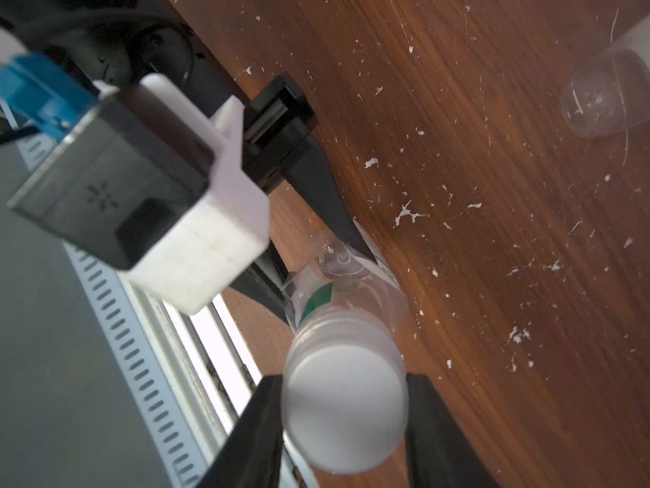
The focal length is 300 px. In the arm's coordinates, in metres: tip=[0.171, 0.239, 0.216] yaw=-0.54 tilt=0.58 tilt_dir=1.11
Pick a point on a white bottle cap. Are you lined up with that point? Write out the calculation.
White bottle cap: pixel (345, 411)
Going straight down, the gripper lands at: (333, 392)
Gap right in the picture ≈ 0.004 m
Gap up in the picture ≈ 0.000 m
Picture right, in the arm's axes = (cos(yaw), sin(yaw)) = (cos(-0.54), sin(-0.54)) = (0.858, -0.514)
Picture up, in the arm's axes = (-sin(yaw), cos(yaw)) = (0.514, 0.858)
Move = gap right × picture right + gap up × picture up = 0.004 × (0.858, -0.514) + 0.000 × (0.514, 0.858) = (0.003, -0.002) m
Target = tip + move = (0.171, 0.239) + (0.003, -0.002) = (0.174, 0.237) m
Distance to move = √(0.003² + (-0.002)²) = 0.004 m
Lined up (within 0.02 m)? 0.004 < 0.02, so yes
